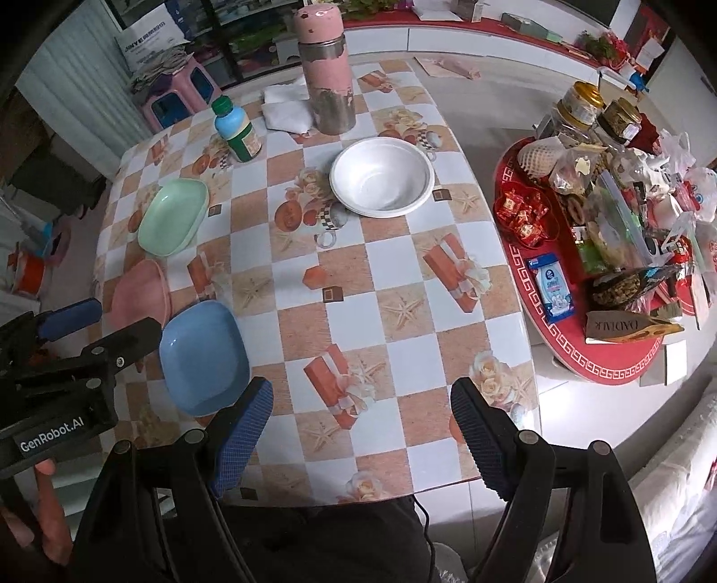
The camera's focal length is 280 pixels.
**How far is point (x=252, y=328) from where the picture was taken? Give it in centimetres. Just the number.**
33.2

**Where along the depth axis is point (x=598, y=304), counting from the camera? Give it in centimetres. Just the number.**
46.6

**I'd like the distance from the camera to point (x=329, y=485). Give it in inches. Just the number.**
11.3

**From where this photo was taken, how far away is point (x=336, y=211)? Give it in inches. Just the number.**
14.1

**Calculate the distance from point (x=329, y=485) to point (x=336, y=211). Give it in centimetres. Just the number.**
35.4

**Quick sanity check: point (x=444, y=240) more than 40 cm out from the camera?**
No

